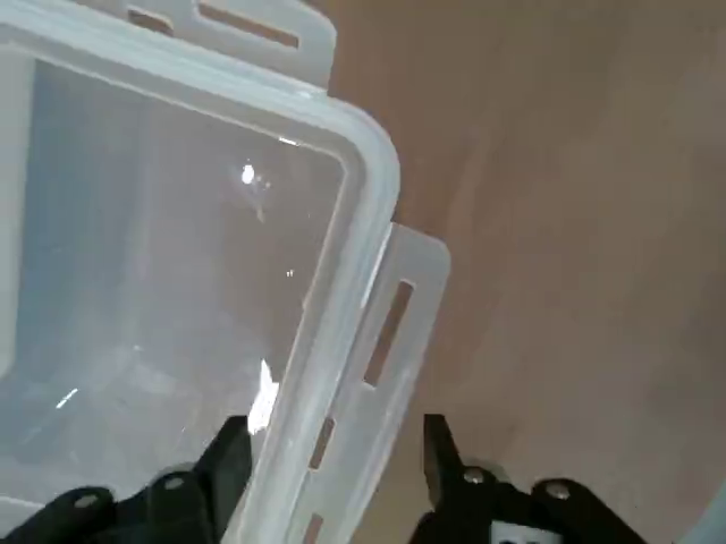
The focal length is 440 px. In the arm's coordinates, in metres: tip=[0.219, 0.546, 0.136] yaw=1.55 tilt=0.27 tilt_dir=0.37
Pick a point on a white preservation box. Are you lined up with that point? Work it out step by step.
White preservation box: pixel (205, 254)
Going straight down, the gripper lands at: (336, 382)
Offset right in the image ≈ -0.072 m
Offset up in the image ≈ 0.026 m
Image right, in the arm's axes = (cos(yaw), sin(yaw)) = (cos(1.55), sin(1.55)) = (0.021, 1.000)
Image up, in the arm's axes = (-sin(yaw), cos(yaw)) = (-1.000, 0.021)
Move = offset right · image right + offset up · image up = -0.072 · (0.021, 1.000) + 0.026 · (-1.000, 0.021) = (-0.028, -0.071) m
Goal = tip + move = (0.219, 0.546) + (-0.028, -0.071) = (0.191, 0.475) m
Length of the move = √((-0.028)² + (-0.071)²) = 0.076 m
Lined up (within 0.02 m)? 0.076 ≥ 0.02, so no
